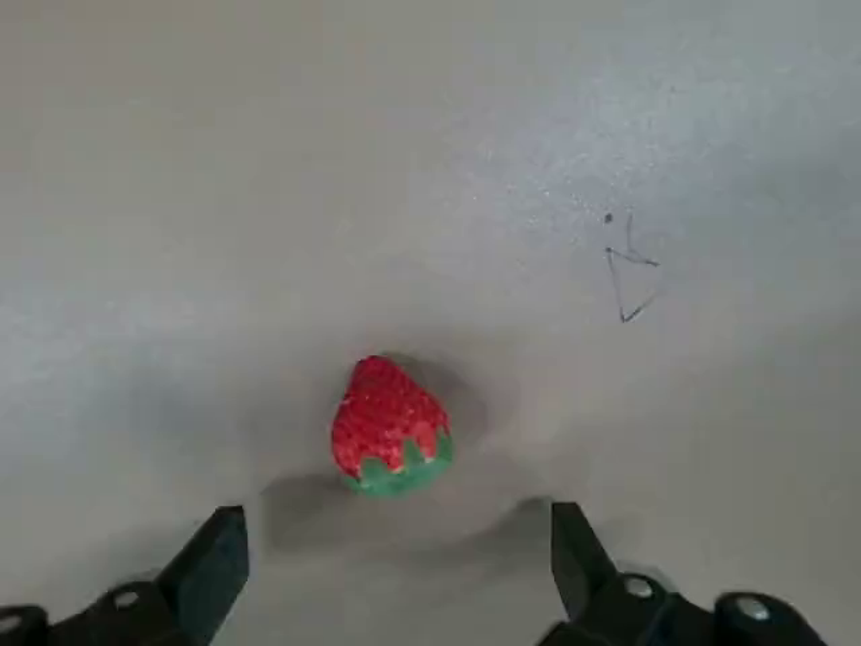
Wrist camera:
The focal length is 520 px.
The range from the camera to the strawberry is 5 in.
